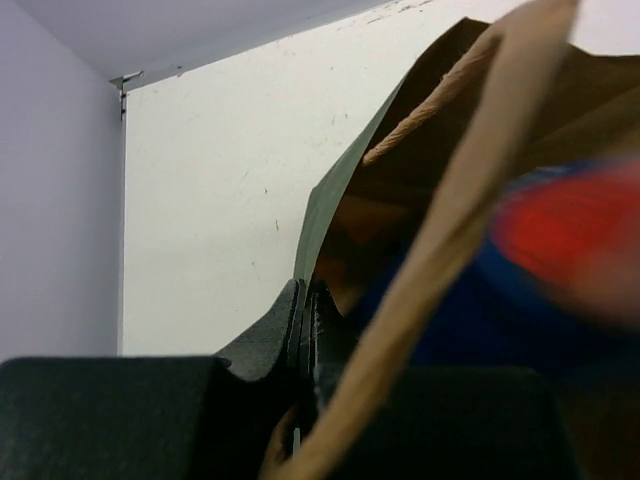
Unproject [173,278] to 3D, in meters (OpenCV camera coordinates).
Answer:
(-0.187, 0.043, 0.474)

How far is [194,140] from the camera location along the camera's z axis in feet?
1.72

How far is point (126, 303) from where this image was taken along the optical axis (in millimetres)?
482

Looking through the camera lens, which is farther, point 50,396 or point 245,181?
point 245,181

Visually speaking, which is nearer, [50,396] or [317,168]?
[50,396]

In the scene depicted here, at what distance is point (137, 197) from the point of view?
1.715ft

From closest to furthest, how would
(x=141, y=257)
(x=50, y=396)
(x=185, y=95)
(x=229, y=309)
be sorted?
(x=50, y=396), (x=229, y=309), (x=141, y=257), (x=185, y=95)

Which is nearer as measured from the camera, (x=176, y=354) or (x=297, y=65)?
(x=176, y=354)

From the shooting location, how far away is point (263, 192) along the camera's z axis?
47.5 centimetres

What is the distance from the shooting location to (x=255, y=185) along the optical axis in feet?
1.58

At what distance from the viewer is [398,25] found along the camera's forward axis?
493mm

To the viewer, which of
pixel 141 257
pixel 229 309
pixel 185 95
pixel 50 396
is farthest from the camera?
pixel 185 95

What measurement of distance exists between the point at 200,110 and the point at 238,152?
9.7 cm

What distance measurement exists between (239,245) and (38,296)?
22.2cm

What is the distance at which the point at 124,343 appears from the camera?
1.534 feet

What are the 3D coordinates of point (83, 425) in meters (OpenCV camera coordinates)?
(-0.019, 0.015, 0.031)

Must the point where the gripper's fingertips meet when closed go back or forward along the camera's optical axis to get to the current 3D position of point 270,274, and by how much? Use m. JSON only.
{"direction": "forward", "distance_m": 0.295}

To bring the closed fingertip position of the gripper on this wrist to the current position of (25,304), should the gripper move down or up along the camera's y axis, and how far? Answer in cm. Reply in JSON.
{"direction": "down", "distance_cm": 4.0}

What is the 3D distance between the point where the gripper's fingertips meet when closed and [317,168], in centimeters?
33.7

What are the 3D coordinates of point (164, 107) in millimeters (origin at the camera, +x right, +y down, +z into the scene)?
(-232, -194, 554)

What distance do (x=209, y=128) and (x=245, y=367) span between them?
19.79 inches

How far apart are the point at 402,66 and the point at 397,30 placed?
0.180 ft

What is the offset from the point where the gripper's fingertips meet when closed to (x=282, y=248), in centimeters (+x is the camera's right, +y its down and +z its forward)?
(-4.2, -1.8, 30.0)

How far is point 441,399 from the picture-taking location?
3.3cm

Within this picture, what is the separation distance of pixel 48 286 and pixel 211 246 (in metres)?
0.18

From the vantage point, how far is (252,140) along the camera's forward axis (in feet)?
1.64

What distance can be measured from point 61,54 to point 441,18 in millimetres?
510
